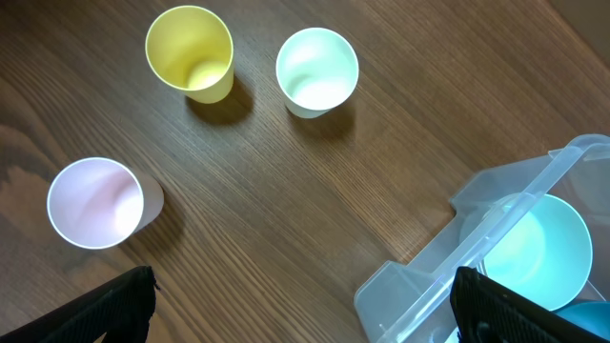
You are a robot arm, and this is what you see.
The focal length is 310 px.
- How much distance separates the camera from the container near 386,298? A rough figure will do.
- Maybe 0.32m.
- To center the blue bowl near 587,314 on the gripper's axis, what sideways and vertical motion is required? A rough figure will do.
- Go 0.30m to the right and 0.21m down.
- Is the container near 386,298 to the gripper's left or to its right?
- right
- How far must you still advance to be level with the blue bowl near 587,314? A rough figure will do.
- Roughly 0.15m ahead of the tips.
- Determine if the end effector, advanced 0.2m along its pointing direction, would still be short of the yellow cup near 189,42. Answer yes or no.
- yes
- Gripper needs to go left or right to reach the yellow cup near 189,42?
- Left!
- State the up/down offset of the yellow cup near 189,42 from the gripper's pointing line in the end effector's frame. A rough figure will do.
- Target offset 0.05m up.
